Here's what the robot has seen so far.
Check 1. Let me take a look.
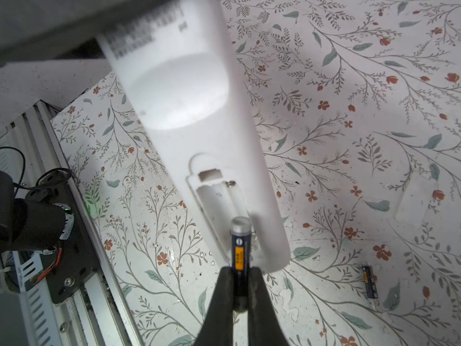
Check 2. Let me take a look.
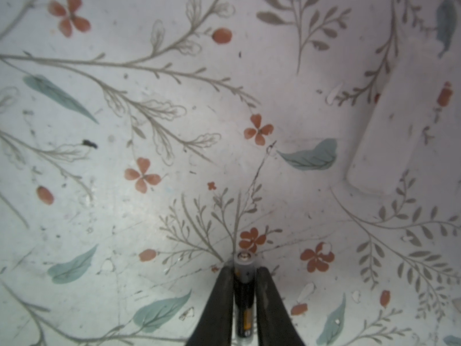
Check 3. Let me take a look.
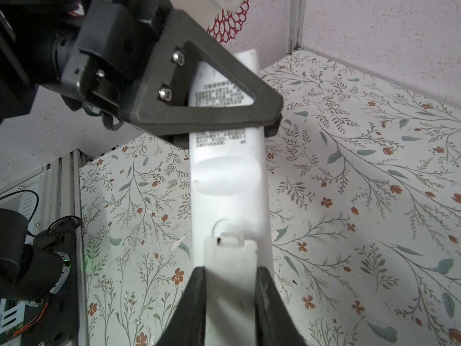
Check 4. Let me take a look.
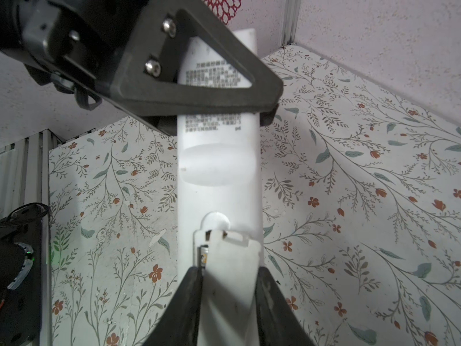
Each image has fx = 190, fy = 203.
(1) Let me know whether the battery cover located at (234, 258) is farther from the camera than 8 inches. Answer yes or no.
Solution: no
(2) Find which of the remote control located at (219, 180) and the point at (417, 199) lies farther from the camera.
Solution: The point at (417, 199) is further away.
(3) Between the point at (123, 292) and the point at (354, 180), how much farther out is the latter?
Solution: Roughly 2.5 inches.
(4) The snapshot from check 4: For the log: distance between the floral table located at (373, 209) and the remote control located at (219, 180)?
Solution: About 11.6 inches apart.
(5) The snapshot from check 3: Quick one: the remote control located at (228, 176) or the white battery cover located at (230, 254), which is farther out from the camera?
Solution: The remote control, by depth.
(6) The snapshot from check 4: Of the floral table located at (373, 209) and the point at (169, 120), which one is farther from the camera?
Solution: The floral table located at (373, 209).
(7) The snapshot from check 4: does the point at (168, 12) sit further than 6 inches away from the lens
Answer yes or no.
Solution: no
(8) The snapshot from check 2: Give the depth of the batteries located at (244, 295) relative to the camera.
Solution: Somewhere near 3.6 inches.
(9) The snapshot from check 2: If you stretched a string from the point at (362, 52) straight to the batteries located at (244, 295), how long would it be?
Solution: Approximately 4.6 inches.
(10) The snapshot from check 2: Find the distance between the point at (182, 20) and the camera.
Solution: It's roughly 3.0 inches from the lens.
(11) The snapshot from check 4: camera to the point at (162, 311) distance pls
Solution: About 9.5 inches from the camera.
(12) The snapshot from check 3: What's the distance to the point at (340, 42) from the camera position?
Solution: Somewhere near 21.0 inches.
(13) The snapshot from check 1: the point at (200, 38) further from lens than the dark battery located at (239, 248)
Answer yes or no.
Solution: no
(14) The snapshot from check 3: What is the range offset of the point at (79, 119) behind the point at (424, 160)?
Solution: About 6.5 inches further away.
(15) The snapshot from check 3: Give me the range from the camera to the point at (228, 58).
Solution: Looks like 4.3 inches.
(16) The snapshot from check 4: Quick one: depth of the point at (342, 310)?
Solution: Its depth is about 9.0 inches.
